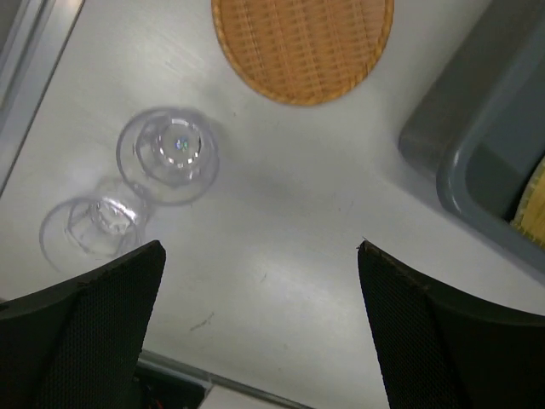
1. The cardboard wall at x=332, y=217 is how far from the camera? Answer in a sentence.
I can't find the cardboard wall in this picture.
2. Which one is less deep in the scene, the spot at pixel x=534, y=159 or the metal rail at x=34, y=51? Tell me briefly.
Going with the metal rail at x=34, y=51.
